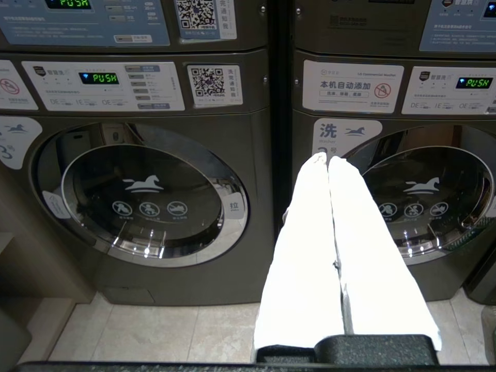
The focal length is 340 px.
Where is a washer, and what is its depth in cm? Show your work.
Location: (138, 158)
Edge pixels: (16, 180), (270, 176)
Size in the image = sqrt((270 - 16)^2 + (180 - 176)^2) = 254 px
Physical size ≈ 62.5 cm
Depth = focal length * physical size / size in the image = 340 * 62.5 / 254 = 83.7 cm
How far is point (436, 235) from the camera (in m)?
1.033
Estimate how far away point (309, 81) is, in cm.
67.0
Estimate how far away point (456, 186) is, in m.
0.896
